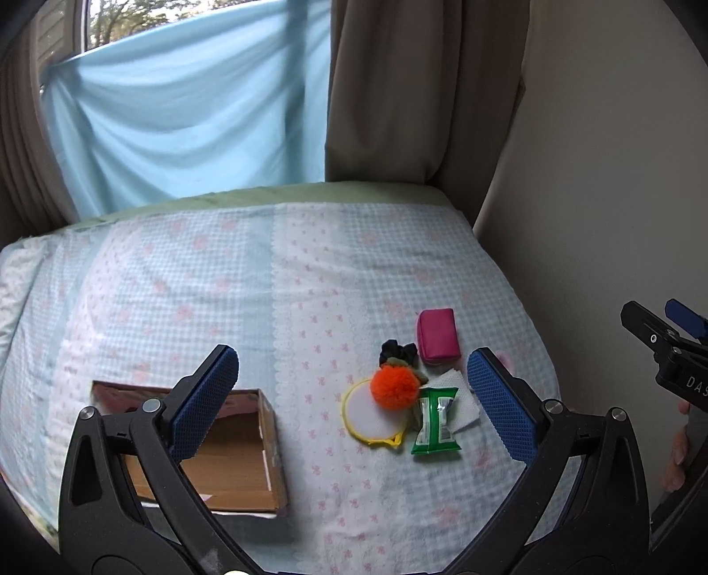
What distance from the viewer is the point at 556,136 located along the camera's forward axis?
0.511 meters

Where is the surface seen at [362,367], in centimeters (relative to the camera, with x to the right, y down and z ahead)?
(1.4, 16.8, 45.4)

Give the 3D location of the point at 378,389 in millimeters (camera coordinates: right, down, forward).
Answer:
(34, 172, 369)

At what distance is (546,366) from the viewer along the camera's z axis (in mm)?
438

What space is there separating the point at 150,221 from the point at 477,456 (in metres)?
0.988

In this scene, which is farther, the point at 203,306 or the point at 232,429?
the point at 203,306

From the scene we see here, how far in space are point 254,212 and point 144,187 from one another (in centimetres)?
67.7

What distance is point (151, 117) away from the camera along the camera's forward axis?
67.4cm

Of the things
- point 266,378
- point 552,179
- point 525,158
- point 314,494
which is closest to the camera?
point 314,494

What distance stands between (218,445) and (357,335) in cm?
31.8

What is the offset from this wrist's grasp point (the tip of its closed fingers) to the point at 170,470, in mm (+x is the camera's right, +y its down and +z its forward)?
(-45, 15, -89)

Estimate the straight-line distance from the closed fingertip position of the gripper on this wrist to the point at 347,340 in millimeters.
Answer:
367

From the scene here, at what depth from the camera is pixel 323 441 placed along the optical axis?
364 millimetres

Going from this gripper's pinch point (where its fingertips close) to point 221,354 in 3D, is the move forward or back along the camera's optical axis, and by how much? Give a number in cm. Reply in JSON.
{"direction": "back", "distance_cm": 3.0}

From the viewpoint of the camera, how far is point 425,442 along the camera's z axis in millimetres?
339

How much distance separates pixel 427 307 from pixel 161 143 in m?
1.066

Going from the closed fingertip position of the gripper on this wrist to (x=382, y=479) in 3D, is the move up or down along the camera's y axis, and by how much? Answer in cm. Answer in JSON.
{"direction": "down", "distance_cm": 28.1}

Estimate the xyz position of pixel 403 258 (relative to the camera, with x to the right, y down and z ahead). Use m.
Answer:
(0.114, -0.029, 0.625)

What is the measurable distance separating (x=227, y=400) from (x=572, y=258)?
0.796 meters

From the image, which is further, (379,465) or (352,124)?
(352,124)

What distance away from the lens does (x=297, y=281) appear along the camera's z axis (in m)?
0.563

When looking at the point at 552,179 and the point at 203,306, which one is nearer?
the point at 203,306

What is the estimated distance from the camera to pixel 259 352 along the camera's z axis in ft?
1.493

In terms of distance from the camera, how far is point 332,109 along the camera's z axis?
68.9cm

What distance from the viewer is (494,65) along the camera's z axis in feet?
1.796

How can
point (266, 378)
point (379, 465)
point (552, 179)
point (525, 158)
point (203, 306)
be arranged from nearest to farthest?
point (379, 465) → point (266, 378) → point (203, 306) → point (552, 179) → point (525, 158)

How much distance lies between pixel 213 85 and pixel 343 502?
1144 millimetres
